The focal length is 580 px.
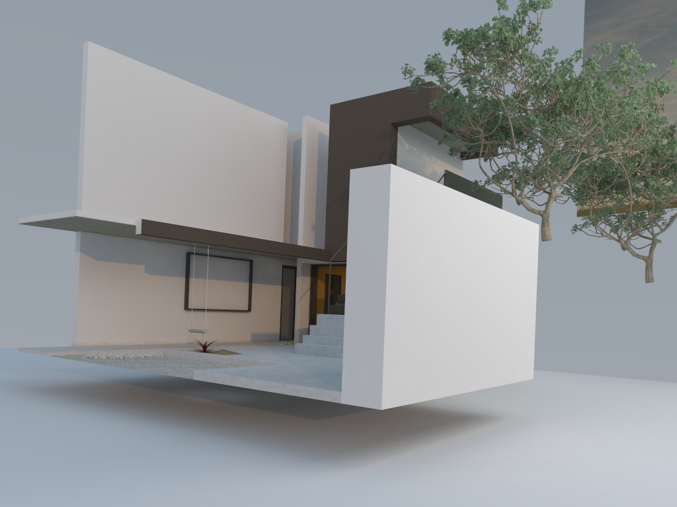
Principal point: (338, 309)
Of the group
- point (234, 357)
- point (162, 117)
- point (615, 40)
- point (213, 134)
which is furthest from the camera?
point (615, 40)

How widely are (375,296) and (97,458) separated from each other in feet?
10.5

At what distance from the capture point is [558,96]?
31.9ft

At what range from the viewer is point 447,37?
9882 mm

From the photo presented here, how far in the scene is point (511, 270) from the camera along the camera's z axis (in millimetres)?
8075

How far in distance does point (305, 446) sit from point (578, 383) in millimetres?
9946

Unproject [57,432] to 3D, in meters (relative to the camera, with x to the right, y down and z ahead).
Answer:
(-3.32, 1.47, 6.89)

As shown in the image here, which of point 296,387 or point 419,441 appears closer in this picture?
point 296,387

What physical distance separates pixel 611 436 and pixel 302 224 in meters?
9.18

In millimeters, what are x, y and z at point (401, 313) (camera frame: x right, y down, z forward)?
(629, 46, 5814)

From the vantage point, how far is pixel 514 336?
8241mm

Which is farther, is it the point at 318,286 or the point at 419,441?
the point at 318,286

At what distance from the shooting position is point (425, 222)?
6137 mm

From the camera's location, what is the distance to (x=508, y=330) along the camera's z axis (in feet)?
26.4

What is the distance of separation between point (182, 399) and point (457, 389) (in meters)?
4.91

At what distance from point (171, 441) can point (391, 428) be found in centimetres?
292

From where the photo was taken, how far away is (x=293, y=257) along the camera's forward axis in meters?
15.1

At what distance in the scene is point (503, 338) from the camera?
792 centimetres

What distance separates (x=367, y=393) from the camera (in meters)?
5.68

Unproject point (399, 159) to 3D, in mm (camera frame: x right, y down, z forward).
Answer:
(1391, -3397, 13275)

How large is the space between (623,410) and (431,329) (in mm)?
5815

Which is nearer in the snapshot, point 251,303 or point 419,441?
point 419,441

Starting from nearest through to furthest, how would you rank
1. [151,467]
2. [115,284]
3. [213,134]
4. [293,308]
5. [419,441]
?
[151,467] → [419,441] → [115,284] → [213,134] → [293,308]
